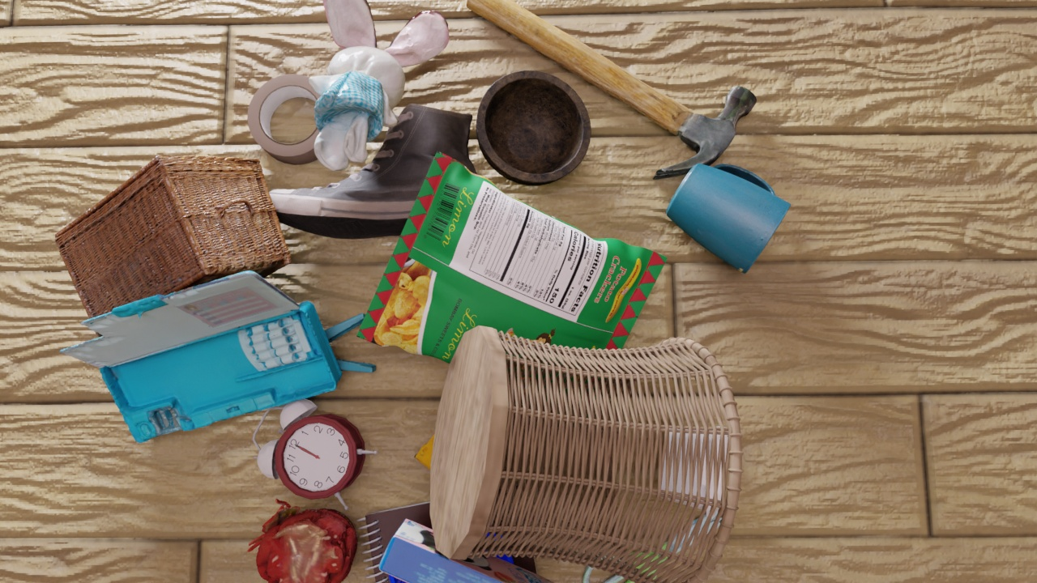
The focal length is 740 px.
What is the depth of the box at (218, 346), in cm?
72.6
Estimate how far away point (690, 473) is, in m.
0.69
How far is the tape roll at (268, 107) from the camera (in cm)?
81.8
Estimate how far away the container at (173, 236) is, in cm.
72.4
